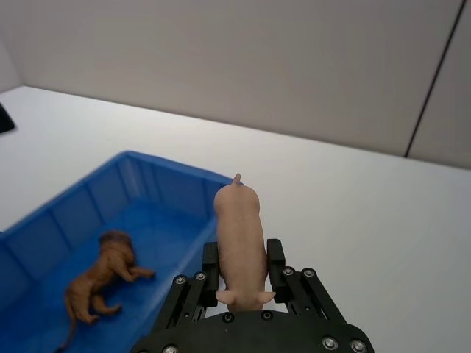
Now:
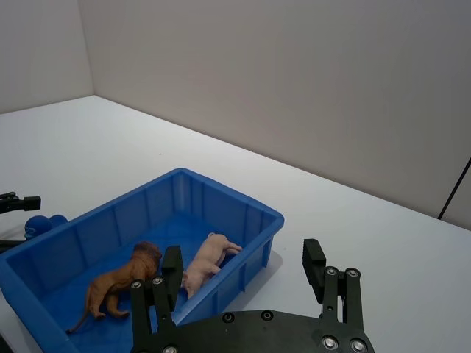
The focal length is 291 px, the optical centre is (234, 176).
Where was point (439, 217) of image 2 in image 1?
[406, 154]
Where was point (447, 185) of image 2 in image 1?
[409, 121]
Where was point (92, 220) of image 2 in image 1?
[26, 229]
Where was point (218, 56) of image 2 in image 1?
[149, 18]
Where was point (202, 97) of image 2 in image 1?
[142, 69]
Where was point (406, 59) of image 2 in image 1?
out of view
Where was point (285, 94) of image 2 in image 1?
[231, 51]
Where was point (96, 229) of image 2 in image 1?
[34, 238]
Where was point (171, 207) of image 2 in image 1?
[125, 196]
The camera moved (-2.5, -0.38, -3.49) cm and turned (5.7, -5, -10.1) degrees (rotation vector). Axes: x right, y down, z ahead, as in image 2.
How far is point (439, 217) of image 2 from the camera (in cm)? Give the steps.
Same point in image 1: (406, 154)
Lens distortion: small
With the camera's turn undone = (406, 154) rotated by (-5.7, 5, 10.1) degrees = (441, 217)
Disparity in x = 441 - 439 = 2 px, too small to triangulate
Estimated depth ≈ 46.7 cm
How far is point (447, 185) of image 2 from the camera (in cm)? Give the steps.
Same point in image 1: (409, 121)
Lens distortion: small
With the camera's turn undone = (409, 121) rotated by (-5.7, 5, 10.1) degrees = (449, 183)
Disparity in x = 449 - 447 = 2 px, too small to triangulate
Estimated depth ≈ 44.3 cm
